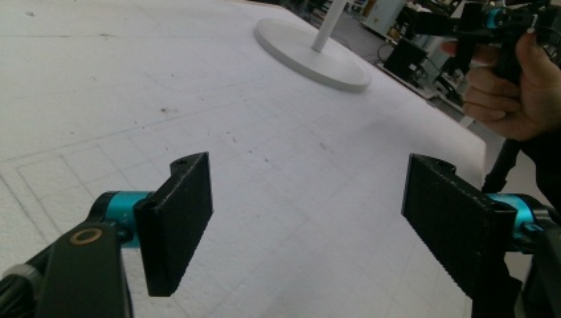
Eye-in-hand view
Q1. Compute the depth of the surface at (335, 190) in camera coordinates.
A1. 23.9 centimeters

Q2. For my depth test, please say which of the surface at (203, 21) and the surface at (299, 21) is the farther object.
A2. the surface at (299, 21)

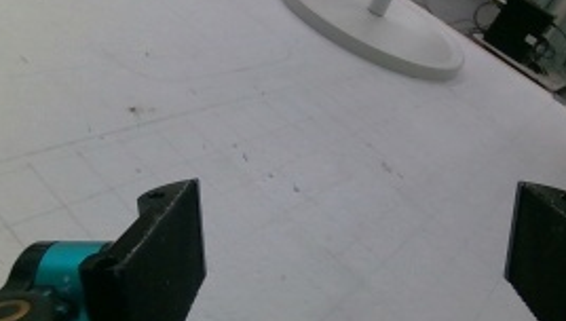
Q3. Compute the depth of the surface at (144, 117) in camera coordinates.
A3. 23.3 centimeters

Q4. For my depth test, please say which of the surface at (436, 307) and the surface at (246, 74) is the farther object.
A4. the surface at (246, 74)

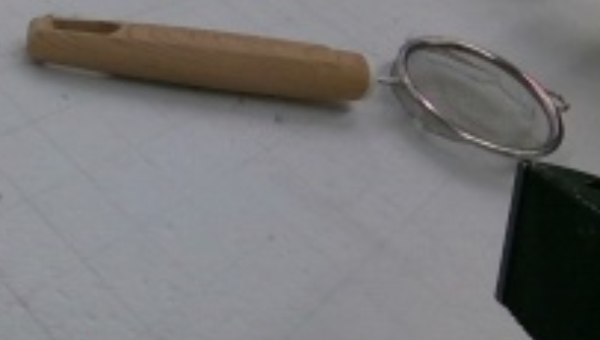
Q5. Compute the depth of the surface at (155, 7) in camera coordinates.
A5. 25.3 centimeters

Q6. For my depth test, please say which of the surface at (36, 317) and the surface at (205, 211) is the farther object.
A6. the surface at (205, 211)

